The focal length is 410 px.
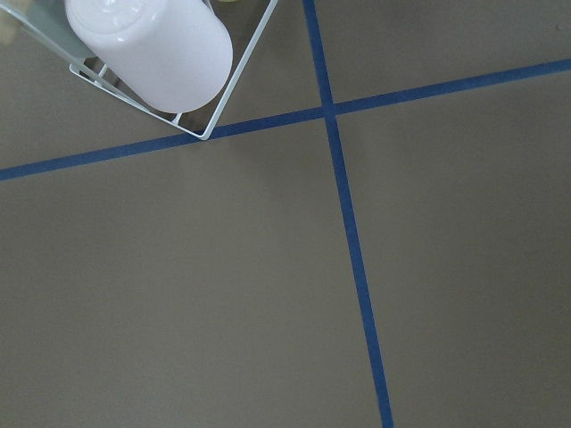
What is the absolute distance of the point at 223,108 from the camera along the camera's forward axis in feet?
1.199

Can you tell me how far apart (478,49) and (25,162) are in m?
0.413

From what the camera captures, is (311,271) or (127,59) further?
(311,271)

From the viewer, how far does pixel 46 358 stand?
0.372 metres

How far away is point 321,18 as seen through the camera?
0.363 m

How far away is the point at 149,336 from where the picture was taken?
0.367 metres

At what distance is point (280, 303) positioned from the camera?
36.2 centimetres

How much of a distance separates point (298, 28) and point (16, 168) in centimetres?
28.3

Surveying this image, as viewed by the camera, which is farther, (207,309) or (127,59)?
(207,309)

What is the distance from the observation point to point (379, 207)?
1.177 ft

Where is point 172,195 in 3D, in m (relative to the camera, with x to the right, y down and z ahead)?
(-0.100, -0.018, 0.368)

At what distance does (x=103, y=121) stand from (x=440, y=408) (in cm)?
38.8

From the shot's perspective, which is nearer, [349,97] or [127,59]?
[127,59]

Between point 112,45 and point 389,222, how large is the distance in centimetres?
24.9

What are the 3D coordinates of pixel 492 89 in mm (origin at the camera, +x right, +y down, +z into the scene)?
(177, -109, 355)

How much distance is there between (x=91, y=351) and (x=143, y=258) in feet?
0.315

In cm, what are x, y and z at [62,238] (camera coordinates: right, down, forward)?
(-20.1, 2.0, 37.2)

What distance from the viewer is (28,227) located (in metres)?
0.374

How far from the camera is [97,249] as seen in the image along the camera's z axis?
37.0 cm

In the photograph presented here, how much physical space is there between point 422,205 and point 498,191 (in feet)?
0.213

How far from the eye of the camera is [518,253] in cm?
35.3
